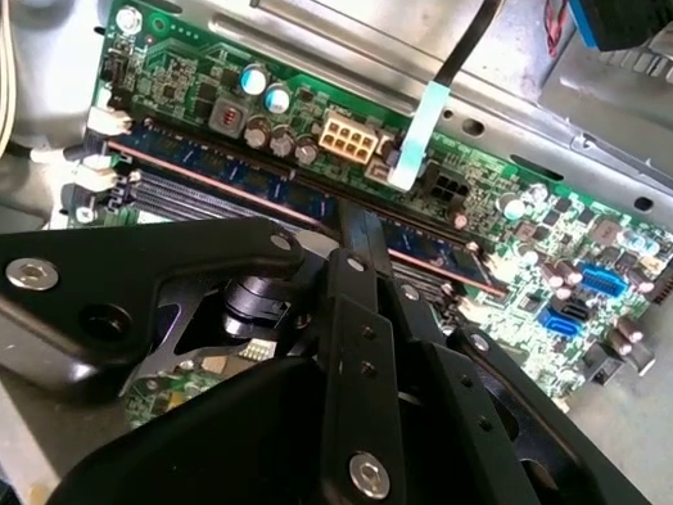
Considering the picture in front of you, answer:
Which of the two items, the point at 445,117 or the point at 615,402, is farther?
the point at 615,402

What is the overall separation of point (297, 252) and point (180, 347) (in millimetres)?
32

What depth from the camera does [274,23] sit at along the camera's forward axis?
0.173 metres

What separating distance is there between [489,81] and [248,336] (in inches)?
5.62

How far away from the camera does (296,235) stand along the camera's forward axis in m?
0.127

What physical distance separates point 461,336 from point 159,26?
0.134 meters

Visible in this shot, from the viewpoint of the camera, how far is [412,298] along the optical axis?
0.123 metres

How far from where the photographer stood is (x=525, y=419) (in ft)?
0.332

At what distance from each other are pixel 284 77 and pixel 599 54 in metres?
0.103

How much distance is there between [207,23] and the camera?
0.169 metres

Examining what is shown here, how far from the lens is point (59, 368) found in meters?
0.063

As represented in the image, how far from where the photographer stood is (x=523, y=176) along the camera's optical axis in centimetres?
19.6

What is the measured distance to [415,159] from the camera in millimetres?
169

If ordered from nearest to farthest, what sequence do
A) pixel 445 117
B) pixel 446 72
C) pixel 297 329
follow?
pixel 297 329 < pixel 446 72 < pixel 445 117

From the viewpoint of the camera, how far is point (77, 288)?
7.1 centimetres

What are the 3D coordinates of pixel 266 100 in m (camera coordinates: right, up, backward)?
(-0.023, 0.050, -0.167)

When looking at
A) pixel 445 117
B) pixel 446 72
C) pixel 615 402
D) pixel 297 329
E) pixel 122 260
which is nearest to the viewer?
pixel 122 260

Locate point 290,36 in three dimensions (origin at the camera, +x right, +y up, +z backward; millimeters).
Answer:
(-16, 75, -176)

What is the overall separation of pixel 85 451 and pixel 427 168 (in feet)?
0.503

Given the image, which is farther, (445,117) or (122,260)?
(445,117)

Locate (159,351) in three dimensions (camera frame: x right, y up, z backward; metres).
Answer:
(-0.032, -0.018, -0.091)

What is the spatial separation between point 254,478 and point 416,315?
0.199 feet

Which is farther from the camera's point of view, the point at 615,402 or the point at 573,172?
the point at 615,402
